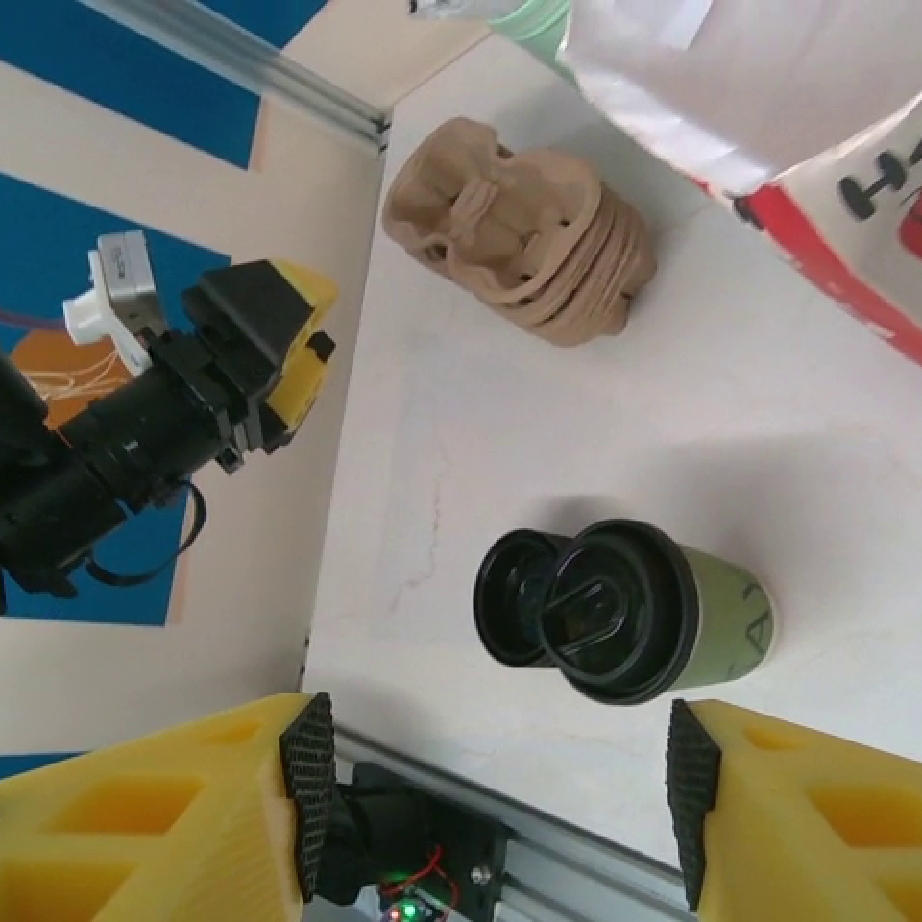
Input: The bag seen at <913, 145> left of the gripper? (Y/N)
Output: N.
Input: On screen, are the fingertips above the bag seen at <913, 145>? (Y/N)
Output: N.
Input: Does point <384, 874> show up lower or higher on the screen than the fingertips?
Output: Point <384, 874> is lower in the photo.
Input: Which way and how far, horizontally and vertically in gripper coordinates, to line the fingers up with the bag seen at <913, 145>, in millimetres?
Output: Shift 89 millimetres right and 61 millimetres up.
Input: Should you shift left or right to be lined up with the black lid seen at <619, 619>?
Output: Confirmed: right.
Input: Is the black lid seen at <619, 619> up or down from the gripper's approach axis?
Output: Move the gripper down.
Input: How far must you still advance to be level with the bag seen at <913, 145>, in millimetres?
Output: About 106 millimetres, forward only.
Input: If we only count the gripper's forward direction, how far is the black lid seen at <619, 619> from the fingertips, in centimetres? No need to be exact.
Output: Close to 21 centimetres.
